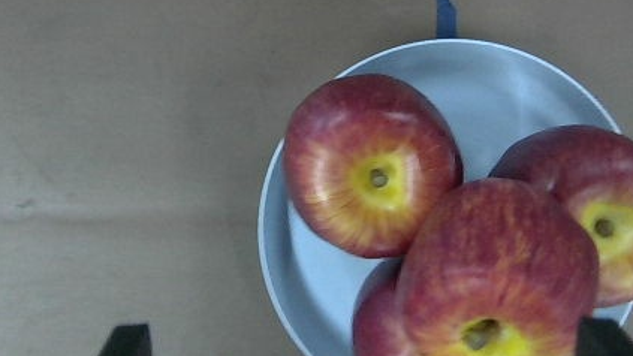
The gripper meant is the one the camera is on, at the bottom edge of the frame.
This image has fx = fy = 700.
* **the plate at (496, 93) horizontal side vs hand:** right
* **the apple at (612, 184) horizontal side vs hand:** right
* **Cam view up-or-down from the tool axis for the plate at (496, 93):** up
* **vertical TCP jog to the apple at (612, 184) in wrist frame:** up by 9 mm
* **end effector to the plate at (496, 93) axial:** 181 mm
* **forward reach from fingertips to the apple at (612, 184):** 113 mm
